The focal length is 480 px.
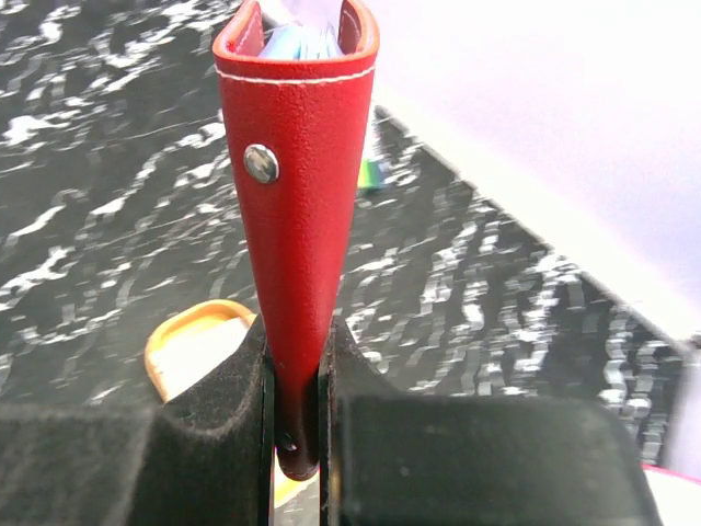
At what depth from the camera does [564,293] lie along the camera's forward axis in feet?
2.20

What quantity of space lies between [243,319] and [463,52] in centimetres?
41.5

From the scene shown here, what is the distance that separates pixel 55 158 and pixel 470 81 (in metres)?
0.49

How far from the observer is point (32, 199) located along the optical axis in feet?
1.51

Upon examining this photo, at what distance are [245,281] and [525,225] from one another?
0.41 metres

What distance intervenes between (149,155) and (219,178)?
0.264 feet

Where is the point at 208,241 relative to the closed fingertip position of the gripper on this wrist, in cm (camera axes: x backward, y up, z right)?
(-36.2, 4.2, -14.0)

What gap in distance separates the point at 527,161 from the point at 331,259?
0.63m

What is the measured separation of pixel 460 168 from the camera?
68.7cm

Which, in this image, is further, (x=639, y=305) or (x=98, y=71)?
(x=639, y=305)

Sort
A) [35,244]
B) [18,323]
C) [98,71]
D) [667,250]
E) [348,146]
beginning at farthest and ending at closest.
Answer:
[667,250] > [98,71] > [35,244] > [18,323] > [348,146]

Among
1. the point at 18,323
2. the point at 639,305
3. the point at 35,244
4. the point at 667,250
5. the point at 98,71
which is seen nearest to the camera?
the point at 18,323

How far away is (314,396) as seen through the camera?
112 mm

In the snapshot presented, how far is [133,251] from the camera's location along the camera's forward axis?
477 millimetres

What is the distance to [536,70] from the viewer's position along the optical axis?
0.56 m

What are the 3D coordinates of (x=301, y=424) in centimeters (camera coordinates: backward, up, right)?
(-11.6, -4.0, -1.2)

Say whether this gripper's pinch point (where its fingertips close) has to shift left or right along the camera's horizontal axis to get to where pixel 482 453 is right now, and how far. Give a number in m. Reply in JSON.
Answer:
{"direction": "right", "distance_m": 0.024}

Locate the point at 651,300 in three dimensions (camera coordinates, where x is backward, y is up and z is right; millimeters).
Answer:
(-721, -56, 445)

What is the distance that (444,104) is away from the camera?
652mm

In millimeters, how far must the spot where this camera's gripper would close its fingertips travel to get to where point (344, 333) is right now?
30

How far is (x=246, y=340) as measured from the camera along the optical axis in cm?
11.4

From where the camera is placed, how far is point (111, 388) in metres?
0.42

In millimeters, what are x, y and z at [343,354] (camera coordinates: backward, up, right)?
(-104, -20, -2)

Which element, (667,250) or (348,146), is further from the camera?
(667,250)

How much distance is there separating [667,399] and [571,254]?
0.766 ft

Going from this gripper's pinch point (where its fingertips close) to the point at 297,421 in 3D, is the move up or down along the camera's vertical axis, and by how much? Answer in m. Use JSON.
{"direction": "down", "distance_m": 0.019}
